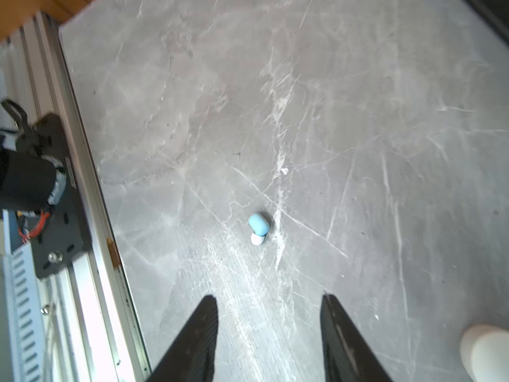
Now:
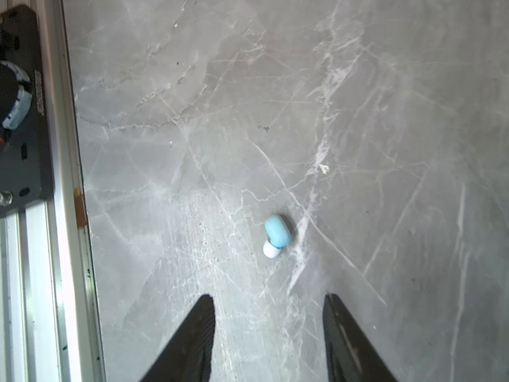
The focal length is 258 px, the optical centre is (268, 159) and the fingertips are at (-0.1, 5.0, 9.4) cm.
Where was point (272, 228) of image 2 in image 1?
[254, 223]
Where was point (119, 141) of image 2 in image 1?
[135, 191]
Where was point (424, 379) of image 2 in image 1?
[386, 303]
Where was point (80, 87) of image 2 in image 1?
[100, 160]
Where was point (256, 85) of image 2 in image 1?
[226, 125]
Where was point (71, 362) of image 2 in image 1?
[125, 372]
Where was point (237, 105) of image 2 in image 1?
[215, 142]
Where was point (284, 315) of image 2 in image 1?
[276, 286]
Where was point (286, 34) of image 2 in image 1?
[240, 84]
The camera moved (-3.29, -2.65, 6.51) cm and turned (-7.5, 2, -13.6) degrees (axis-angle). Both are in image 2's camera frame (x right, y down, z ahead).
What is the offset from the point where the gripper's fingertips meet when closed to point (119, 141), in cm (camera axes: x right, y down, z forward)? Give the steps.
In image 1: (135, 191)
Lens distortion: small, but non-square pixels can throw off triangulation
Estimated depth ≈ 22.5 cm
Right of the camera = (x - centre x) × depth / focal length = (119 - 268) × 22.5 / 258 = -13.0 cm
Down from the camera = (y - centre y) × depth / focal length = (141 - 159) × 22.5 / 258 = -1.6 cm
From the fingertips = (right, down, depth) - fingertips = (-13.0, -1.6, 22.5) - (-0.1, 5.0, 9.4) = (-12.9, -6.6, 13.1) cm
If I closed now, would that point be between the fingertips? no
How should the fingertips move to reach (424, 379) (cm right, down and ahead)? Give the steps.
In image 1: (386, 303)
Lens distortion: small
With the camera's turn undone = (386, 303) rotated by (7.5, -2, 13.6) degrees = (338, 281)
Disparity in y = 281 - 379 = -98 px
Pixels from centre = 281 - 159 = 122 px
Depth = (focal length × move down - pixels from centre × move ahead) / disparity = (258 × (-2.65) - 122 × 6.51) / (-98) = (-683.7 - 794.22) / (-98) = -1477.92 / (-98) = 15.1 cm
Right of the camera ≈ 9.2 cm
Down from the camera ≈ 12.1 cm
From the fingertips = (right, down, depth) - fingertips = (9.2, 12.1, 15.1) - (-0.1, 5.0, 9.4) = (9.3, 7.1, 5.7) cm
If I closed now, would that point be between the fingertips? no
